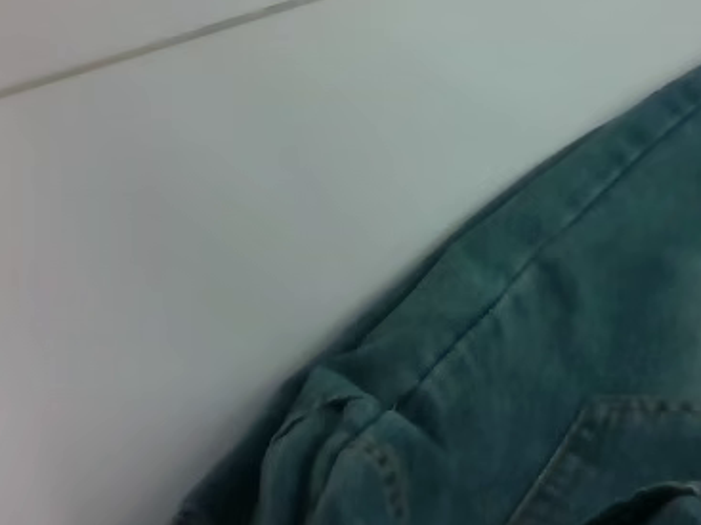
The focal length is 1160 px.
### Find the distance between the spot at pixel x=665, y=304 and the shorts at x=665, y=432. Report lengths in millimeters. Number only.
57

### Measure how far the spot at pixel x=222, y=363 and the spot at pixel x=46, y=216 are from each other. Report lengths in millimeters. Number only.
76

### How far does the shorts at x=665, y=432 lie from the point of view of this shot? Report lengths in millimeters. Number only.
380

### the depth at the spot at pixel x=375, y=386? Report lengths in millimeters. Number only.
356

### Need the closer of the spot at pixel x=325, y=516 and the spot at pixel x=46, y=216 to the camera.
spot at pixel x=325, y=516

